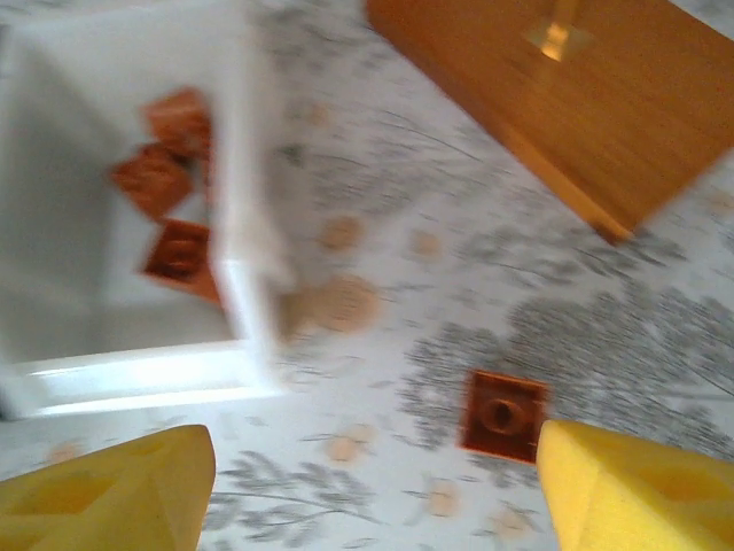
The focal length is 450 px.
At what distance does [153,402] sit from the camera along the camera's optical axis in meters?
0.187

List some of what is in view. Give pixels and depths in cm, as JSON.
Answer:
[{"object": "orange board", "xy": [574, 103], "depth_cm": 22.9}]

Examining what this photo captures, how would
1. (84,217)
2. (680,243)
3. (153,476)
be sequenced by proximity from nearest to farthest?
(153,476) < (680,243) < (84,217)

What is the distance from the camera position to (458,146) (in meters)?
0.249

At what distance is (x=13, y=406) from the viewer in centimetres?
18.9

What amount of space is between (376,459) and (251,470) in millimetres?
58

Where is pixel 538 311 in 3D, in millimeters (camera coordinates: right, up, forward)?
(80, -17, 212)

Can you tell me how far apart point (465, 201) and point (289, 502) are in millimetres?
168

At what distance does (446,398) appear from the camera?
0.667 feet

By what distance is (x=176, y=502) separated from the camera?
78mm

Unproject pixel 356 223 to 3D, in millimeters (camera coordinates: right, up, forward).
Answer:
(-8, 28, 240)

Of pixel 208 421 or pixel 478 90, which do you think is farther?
pixel 478 90

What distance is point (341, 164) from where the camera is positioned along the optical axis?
254 mm

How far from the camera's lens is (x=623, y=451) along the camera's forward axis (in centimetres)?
7.4

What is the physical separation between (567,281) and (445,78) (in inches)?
5.13

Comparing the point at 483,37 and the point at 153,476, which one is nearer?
the point at 153,476

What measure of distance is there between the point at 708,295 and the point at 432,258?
0.419ft

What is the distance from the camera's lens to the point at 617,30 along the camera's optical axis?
241mm
